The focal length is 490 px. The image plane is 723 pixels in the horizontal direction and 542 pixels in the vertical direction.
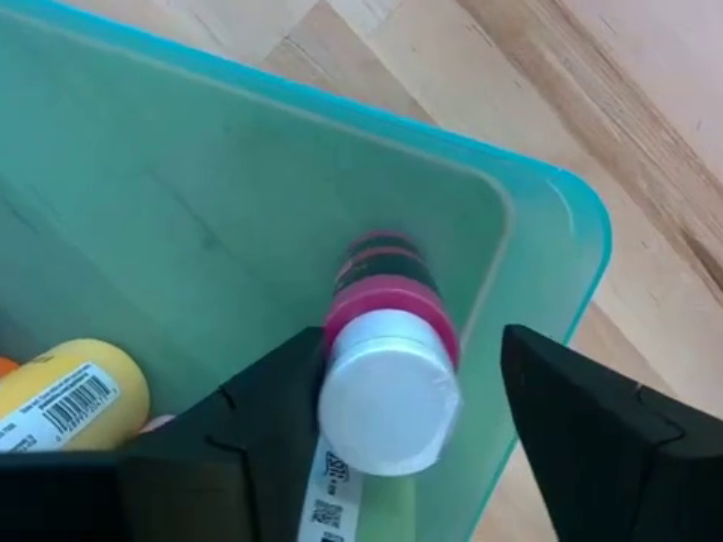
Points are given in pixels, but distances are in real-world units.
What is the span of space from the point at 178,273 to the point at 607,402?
16.9 cm

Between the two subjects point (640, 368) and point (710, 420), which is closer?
point (710, 420)

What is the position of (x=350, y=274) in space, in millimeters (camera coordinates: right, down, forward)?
(-3, 1, 141)

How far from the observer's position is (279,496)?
74 mm

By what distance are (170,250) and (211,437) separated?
0.148 meters

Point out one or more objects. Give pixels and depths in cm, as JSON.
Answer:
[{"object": "yellow bottle", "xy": [42, 399], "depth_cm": 16.2}, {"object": "pink bottle", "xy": [384, 375], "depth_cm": 9.1}]

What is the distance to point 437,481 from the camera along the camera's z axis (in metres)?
0.208

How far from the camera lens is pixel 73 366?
182 mm

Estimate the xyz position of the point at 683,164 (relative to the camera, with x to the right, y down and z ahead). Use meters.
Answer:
(0.113, -0.037, 0.166)

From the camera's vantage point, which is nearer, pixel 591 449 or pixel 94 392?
pixel 591 449

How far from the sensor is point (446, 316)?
4.43 inches

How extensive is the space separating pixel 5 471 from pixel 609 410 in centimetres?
6.7

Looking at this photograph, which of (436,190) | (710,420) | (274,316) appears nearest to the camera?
(710,420)

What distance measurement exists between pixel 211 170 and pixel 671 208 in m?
0.168

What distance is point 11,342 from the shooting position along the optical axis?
0.698ft

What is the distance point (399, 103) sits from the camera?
17.1 cm

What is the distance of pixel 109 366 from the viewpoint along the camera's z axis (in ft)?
0.629

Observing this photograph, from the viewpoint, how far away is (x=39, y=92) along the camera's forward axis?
18.3cm
